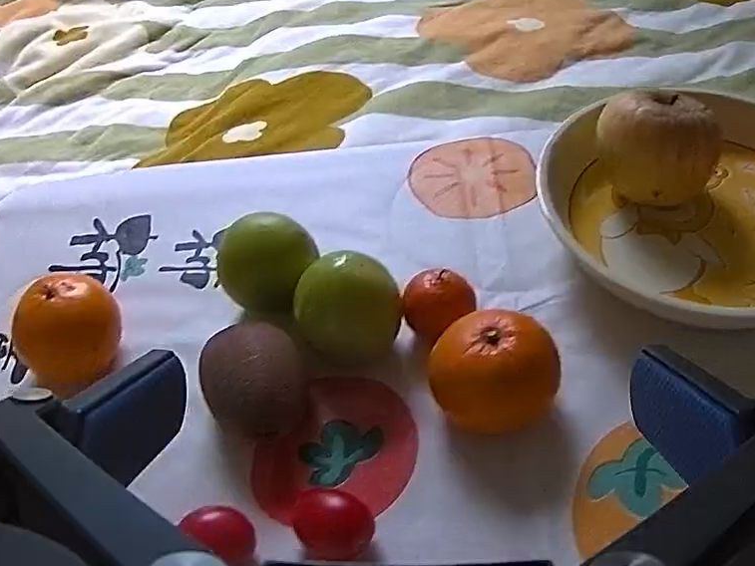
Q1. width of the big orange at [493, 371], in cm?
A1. 5.8 centimetres.

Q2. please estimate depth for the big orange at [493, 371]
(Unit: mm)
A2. 303 millimetres.

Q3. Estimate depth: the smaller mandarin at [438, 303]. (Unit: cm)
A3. 35.6 centimetres.

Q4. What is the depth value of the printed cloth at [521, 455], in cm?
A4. 31.2 centimetres.

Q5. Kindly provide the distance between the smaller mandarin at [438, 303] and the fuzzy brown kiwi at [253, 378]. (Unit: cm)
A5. 9.5 centimetres.

